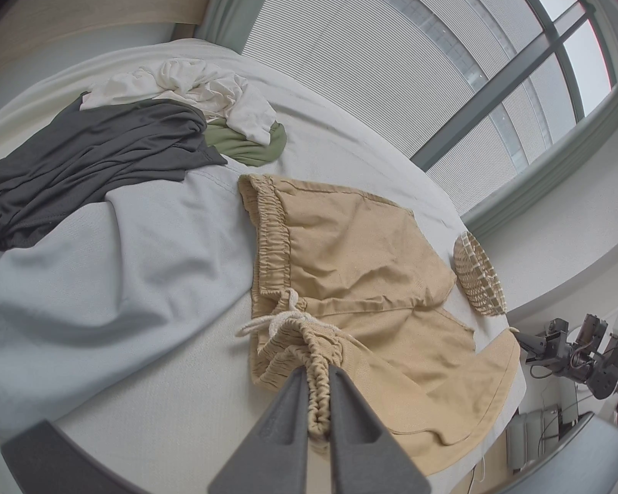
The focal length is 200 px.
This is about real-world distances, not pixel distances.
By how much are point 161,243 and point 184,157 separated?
115mm

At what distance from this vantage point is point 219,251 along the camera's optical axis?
16.4cm

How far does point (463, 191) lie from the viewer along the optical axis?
136.0 cm

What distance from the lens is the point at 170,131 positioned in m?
0.19

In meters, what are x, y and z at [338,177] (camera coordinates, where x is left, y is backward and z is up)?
(-0.060, -0.392, 0.142)

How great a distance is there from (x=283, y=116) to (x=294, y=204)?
13.90 inches

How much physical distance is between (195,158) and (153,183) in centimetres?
5.8

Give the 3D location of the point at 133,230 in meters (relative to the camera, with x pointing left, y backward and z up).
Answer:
(0.118, -0.108, 0.013)

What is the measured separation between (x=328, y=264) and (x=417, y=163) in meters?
1.46

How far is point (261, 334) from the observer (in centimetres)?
14.7

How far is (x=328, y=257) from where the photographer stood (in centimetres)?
21.8

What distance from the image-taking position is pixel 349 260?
0.804 feet

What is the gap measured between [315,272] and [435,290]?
0.874ft

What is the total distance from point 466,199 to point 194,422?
6.672 feet

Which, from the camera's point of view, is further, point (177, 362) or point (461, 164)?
point (461, 164)

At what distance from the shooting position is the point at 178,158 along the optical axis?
177 mm

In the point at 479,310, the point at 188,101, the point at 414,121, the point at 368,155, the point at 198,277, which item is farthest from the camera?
the point at 414,121

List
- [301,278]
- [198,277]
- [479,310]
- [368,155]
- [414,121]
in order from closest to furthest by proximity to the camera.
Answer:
1. [198,277]
2. [301,278]
3. [479,310]
4. [368,155]
5. [414,121]

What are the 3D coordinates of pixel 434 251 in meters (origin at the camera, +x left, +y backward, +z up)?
(-0.315, -0.446, -0.008)

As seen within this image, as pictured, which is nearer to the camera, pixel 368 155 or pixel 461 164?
pixel 368 155

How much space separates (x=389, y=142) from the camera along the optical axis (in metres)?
1.23

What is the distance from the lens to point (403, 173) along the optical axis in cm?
75.1

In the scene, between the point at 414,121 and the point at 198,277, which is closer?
the point at 198,277
